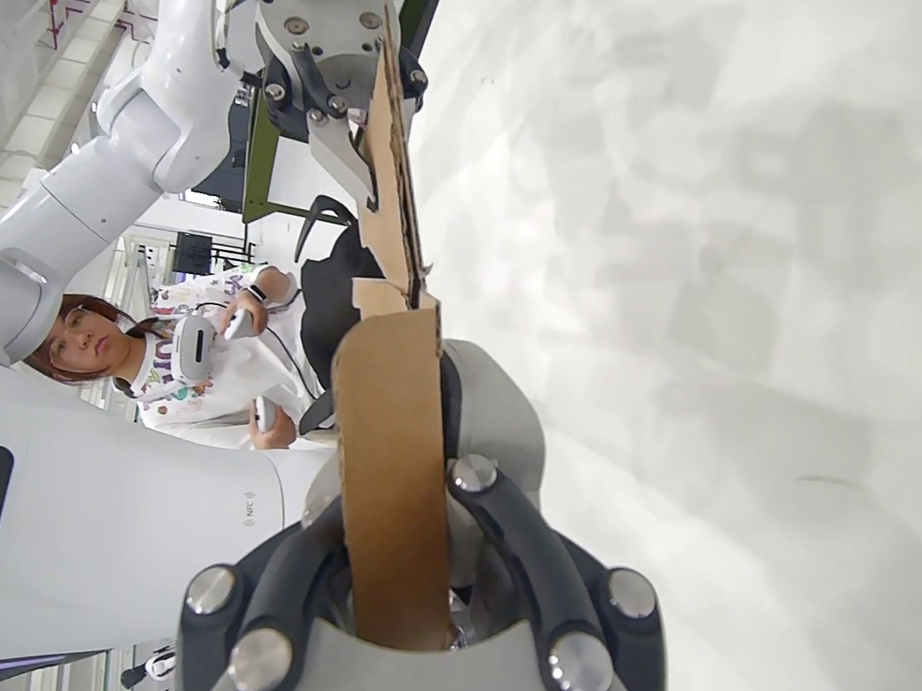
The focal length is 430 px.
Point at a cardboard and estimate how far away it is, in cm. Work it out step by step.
Location: (384, 370)
Edge pixels: (341, 343), (439, 340)
Size in the image = √((439 − 341)² + (343 − 340)²) = 98 px
Physical size ≈ 1.9 cm
Distance = focal length × physical size ÷ size in the image = 430 × 1.9 ÷ 98 = 8.3 cm
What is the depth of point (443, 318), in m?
0.505
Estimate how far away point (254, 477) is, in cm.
48.8
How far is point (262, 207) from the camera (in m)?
1.049
